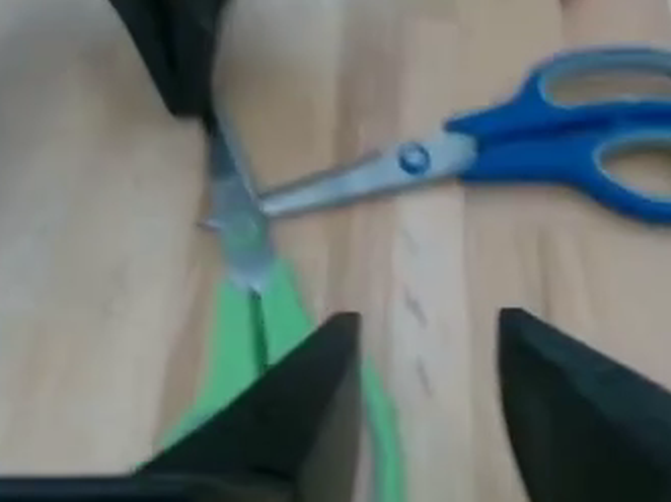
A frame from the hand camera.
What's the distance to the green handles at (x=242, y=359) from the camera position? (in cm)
20.8 cm.
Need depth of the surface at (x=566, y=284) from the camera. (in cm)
21.4 cm.
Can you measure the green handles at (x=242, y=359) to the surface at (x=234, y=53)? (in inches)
5.2 in.
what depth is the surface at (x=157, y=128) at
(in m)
0.254 m.
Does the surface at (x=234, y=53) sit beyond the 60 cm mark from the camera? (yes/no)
No.
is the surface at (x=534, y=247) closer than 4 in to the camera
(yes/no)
No.
